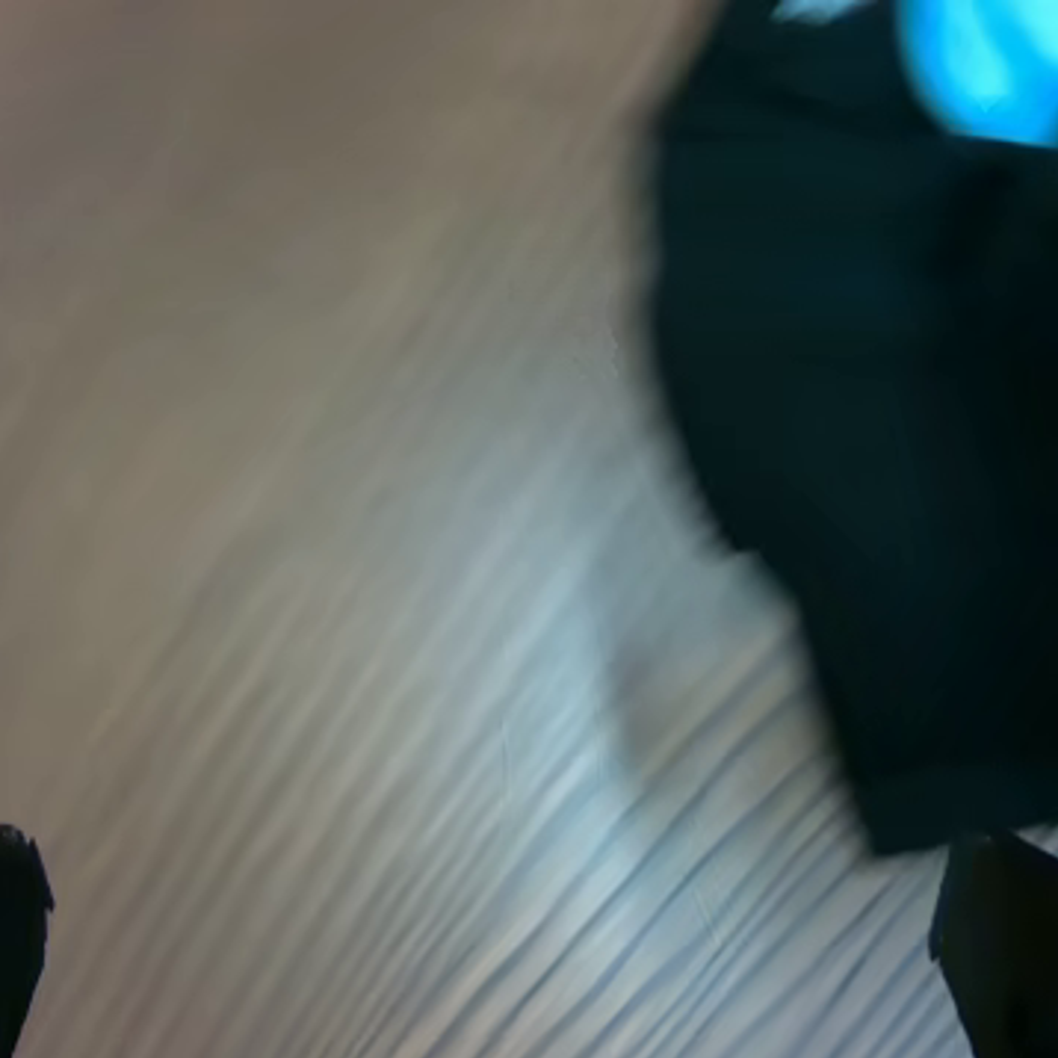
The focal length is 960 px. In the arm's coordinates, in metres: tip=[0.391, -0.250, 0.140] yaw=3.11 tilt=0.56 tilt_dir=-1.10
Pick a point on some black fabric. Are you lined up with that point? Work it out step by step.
Black fabric: at (1053, 370)
Where the gripper would land: (667, 704)
Offset right in the image ≈ 0.086 m
Offset up in the image ≈ 0.076 m
Image right, in the arm's axes = (cos(yaw), sin(yaw)) = (cos(3.11), sin(3.11)) = (-1.000, 0.032)
Image up, in the arm's axes = (-sin(yaw), cos(yaw)) = (-0.032, -1.000)
Move = offset right × image right + offset up × image up = 0.086 × (-1.000, 0.032) + 0.076 × (-0.032, -1.000) = (-0.088, -0.073) m
Goal = tip + move = (0.391, -0.250) + (-0.088, -0.073) = (0.303, -0.323) m
Distance to move = √((-0.088)² + (-0.073)²) = 0.114 m
Lined up (within 0.02 m)? 0.114 ≥ 0.02, so no
